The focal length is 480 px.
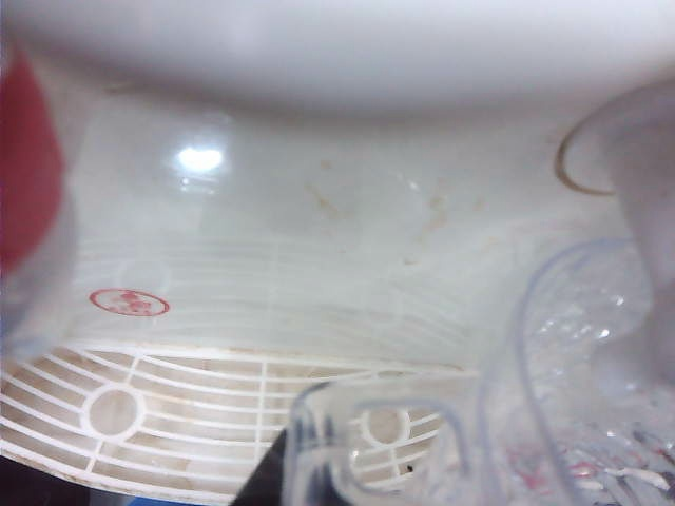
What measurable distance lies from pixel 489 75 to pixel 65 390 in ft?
0.660

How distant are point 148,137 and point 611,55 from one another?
0.083 m

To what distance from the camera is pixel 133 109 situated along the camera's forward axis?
0.087 metres

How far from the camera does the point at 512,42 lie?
7.6cm

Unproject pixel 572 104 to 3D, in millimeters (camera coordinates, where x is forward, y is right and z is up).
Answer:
(85, 40, 27)

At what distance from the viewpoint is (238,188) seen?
0.353 feet

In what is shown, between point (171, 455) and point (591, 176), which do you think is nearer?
point (591, 176)

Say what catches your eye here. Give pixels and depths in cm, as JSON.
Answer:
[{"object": "slotted drip tray", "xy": [117, 405], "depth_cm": 20.1}]

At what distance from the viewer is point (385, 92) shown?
83 mm

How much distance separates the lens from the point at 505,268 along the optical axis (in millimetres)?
143

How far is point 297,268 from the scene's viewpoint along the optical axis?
14.4 centimetres

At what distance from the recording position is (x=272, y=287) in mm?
157

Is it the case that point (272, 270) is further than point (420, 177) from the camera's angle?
Yes

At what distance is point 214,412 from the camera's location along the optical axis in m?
0.210

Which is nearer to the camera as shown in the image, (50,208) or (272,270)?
(50,208)

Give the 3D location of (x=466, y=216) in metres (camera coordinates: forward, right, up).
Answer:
(0.117, 0.029, 0.009)
